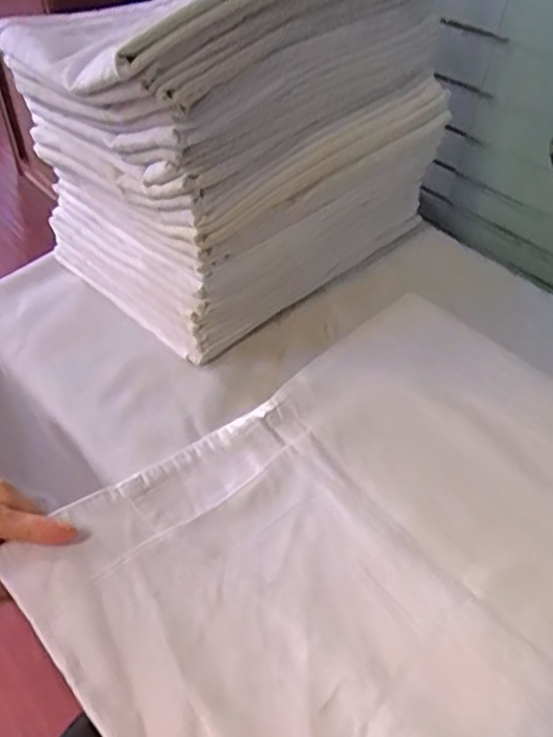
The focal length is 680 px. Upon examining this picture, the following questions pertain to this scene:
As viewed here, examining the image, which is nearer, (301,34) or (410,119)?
(301,34)

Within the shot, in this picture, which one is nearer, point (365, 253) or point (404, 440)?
point (404, 440)

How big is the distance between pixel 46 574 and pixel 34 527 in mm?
27

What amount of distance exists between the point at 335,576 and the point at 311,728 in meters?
0.09

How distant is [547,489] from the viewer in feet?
1.51

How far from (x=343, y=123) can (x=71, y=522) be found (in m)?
0.35

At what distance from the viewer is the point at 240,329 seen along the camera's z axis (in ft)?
1.80

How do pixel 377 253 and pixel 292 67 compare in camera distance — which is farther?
pixel 377 253

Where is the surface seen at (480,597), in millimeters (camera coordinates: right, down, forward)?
(120, 136, 414)

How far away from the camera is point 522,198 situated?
0.71m

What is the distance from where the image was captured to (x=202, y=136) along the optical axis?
433 mm

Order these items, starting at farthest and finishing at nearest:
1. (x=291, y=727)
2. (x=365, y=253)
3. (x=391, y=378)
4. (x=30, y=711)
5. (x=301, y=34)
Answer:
(x=30, y=711) → (x=365, y=253) → (x=391, y=378) → (x=301, y=34) → (x=291, y=727)

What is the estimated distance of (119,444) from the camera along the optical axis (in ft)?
1.62

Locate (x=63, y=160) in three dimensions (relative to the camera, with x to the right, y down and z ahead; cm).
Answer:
(-17.3, -16.8, 54.3)

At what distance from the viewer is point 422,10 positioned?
0.53 m

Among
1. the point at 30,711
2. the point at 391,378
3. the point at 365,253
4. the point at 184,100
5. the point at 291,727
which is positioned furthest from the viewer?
the point at 30,711

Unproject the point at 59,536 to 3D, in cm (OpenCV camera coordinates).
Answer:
(-12.7, 9.8, 40.1)

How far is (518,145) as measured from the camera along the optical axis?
677 millimetres

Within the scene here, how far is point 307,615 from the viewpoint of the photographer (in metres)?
0.40

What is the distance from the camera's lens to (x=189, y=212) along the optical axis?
453 millimetres

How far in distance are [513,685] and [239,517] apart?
18.0cm

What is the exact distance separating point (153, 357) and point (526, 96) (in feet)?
1.42

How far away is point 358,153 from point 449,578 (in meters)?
0.32
